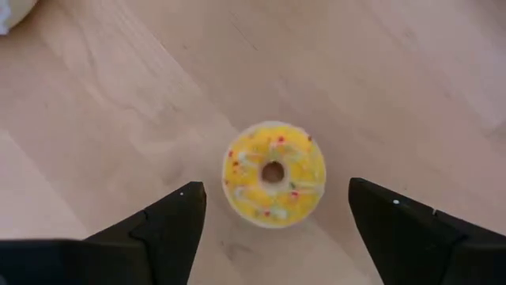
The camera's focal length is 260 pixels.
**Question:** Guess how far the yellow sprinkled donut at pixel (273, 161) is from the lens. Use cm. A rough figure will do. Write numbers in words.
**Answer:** Twelve centimetres.

